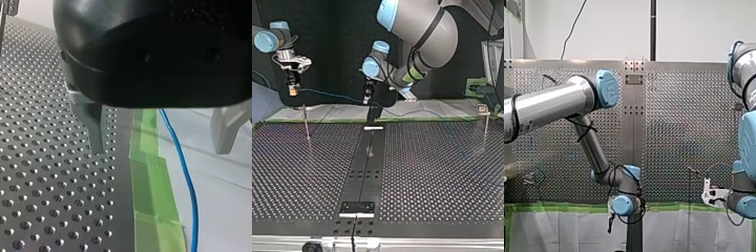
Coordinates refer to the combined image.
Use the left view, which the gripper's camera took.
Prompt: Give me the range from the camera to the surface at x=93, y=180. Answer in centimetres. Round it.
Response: About 34 cm.

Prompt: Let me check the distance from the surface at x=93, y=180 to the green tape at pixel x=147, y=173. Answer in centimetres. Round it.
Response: About 8 cm.

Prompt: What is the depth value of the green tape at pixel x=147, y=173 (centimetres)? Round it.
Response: About 38 cm.

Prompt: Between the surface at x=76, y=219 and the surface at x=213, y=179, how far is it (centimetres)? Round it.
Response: About 21 cm.

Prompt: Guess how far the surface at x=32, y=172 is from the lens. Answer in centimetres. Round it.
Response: About 33 cm.

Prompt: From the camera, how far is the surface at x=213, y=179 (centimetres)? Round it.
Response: About 43 cm.

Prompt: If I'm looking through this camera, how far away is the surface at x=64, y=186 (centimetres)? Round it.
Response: About 32 cm.

